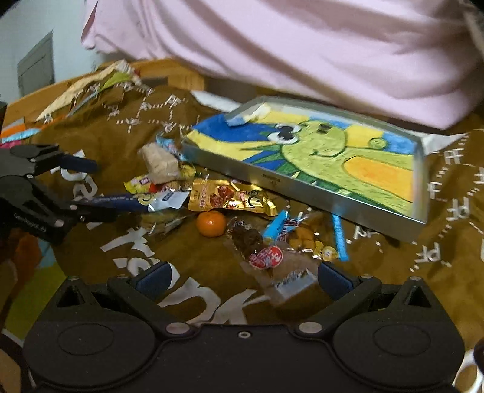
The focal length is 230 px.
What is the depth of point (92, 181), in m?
0.29
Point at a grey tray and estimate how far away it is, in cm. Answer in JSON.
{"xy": [387, 221], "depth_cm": 20.2}
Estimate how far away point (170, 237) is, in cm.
24.1
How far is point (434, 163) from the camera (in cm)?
25.6
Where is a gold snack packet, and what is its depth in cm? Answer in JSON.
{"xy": [209, 194], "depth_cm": 27.9}
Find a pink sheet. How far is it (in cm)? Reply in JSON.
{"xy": [400, 59], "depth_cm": 31.1}
